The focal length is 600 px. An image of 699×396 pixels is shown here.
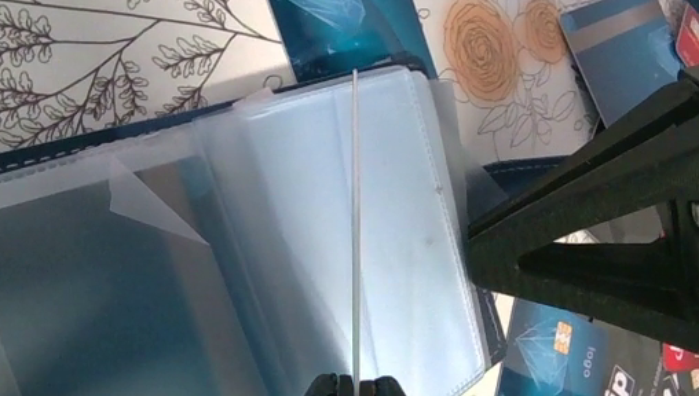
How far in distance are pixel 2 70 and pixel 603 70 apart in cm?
22.4

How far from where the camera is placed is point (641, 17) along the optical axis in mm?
278

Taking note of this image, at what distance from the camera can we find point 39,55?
0.418 feet

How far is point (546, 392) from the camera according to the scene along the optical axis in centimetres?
21.3

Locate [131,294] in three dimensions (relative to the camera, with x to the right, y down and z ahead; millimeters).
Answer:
(-43, 19, 118)

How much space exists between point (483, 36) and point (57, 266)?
0.532 feet

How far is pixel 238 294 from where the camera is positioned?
0.137 metres

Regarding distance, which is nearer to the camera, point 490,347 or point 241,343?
point 241,343

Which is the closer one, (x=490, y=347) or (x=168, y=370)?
(x=168, y=370)

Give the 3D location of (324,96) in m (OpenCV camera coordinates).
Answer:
(-0.007, -0.026, 0.154)

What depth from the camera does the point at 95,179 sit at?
0.116m

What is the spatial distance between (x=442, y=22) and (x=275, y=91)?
73 millimetres

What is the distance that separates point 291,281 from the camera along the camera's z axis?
0.145 metres

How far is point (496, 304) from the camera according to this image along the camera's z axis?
7.99 inches

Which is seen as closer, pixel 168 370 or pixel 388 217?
pixel 168 370

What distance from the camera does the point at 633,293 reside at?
170 mm

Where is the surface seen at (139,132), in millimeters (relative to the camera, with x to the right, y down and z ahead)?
(-48, -15, 137)

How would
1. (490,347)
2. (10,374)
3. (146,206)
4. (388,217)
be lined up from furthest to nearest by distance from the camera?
1. (490,347)
2. (388,217)
3. (146,206)
4. (10,374)

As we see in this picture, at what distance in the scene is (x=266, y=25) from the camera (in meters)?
0.161

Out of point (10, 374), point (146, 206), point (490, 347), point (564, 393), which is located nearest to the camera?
point (10, 374)

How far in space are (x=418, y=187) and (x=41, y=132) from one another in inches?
3.77

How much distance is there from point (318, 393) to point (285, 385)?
0.062 m

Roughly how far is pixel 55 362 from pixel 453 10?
0.163 m
